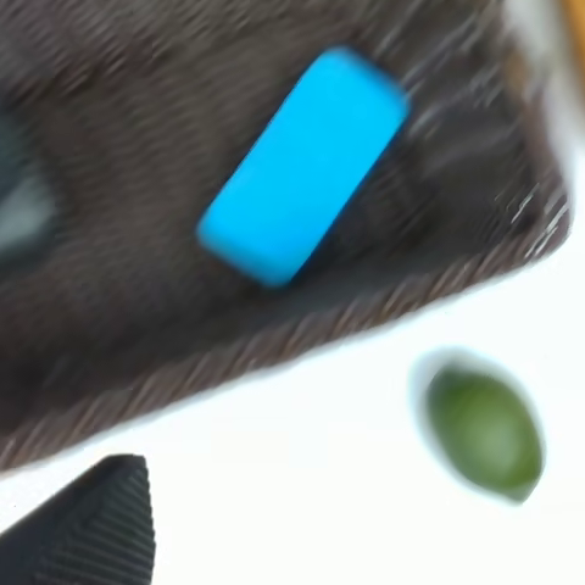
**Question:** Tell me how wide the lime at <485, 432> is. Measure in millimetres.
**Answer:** 48mm

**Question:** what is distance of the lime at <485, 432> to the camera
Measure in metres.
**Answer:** 0.348m

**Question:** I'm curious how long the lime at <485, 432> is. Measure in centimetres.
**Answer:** 7.3cm

